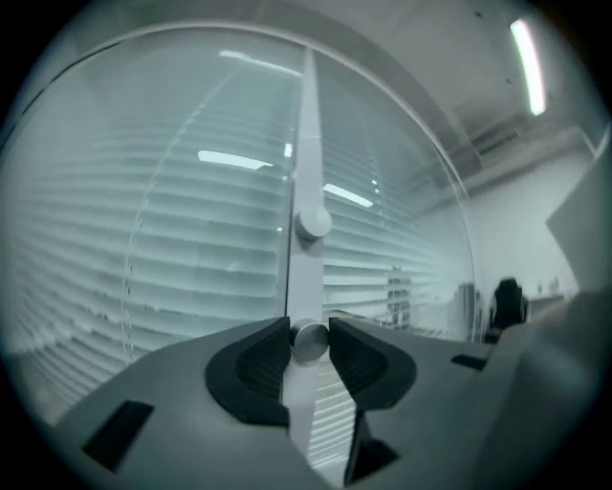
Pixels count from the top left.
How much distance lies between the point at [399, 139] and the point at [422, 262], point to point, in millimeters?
472 millimeters.
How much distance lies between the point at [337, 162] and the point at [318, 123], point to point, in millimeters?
68 millimeters.
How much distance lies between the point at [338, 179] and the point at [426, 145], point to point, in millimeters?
1018 millimeters.
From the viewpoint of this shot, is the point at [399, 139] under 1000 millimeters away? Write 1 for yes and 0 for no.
1
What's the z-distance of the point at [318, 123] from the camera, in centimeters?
17.1 centimeters.
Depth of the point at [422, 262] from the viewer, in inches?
11.2 inches.
